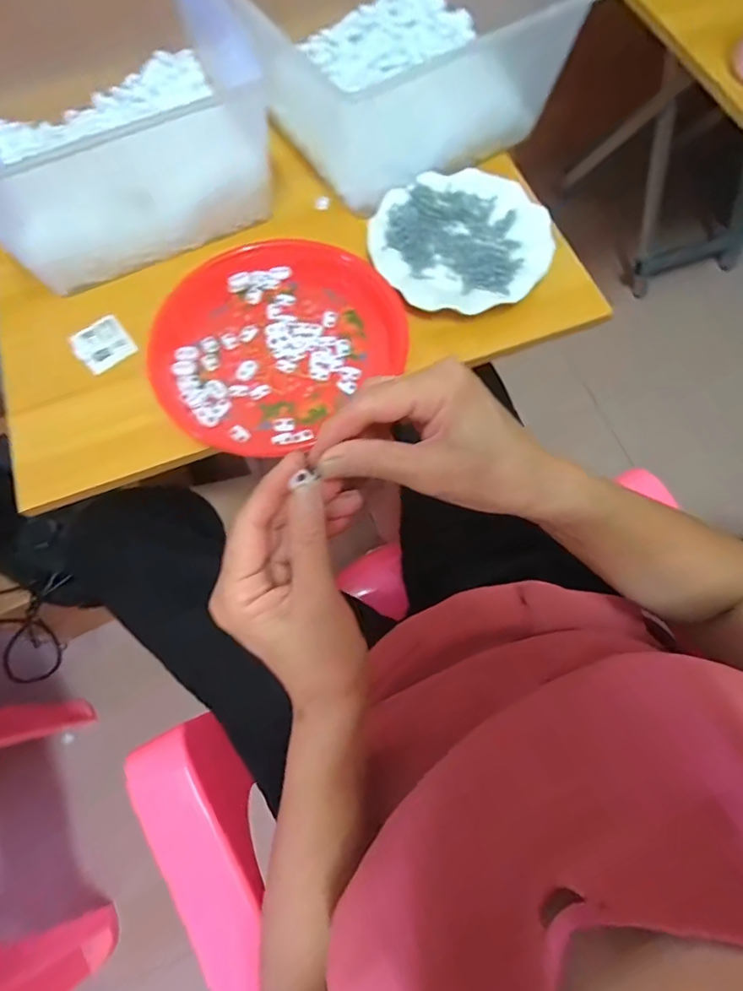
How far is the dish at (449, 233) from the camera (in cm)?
53.0
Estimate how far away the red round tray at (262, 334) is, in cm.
49.9
